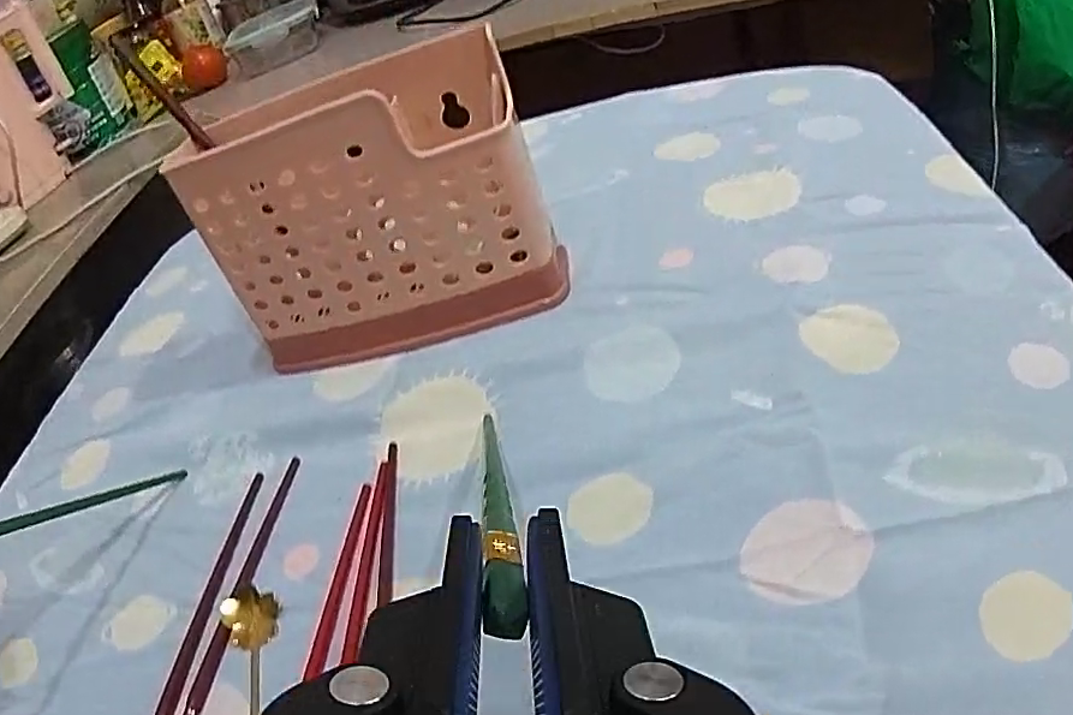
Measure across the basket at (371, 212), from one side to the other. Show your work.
True size ≈ 15.8 cm
Edges: (319, 80), (409, 348)
Size in the image = sqrt((409 - 319)^2 + (348 - 80)^2) = 283 px
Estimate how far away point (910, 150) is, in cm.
41.8
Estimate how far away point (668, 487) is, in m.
0.28
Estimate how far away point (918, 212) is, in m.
0.36
